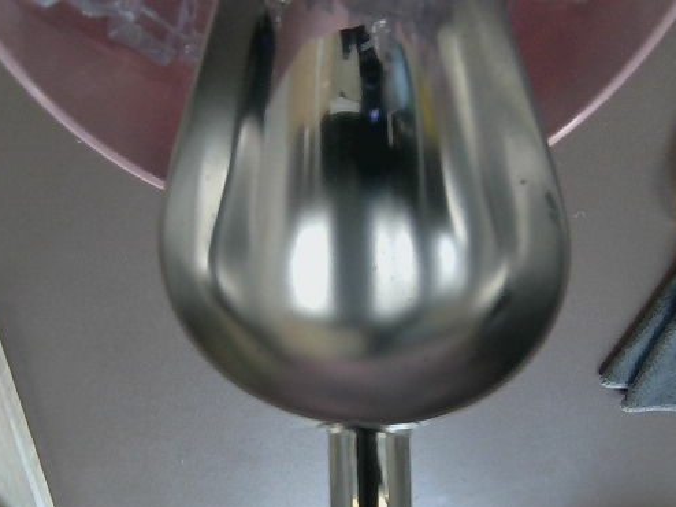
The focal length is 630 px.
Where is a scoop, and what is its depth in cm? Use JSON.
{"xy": [364, 233], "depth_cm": 11.0}
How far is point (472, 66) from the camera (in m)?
0.118
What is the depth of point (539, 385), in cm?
40.7
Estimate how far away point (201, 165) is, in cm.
12.3
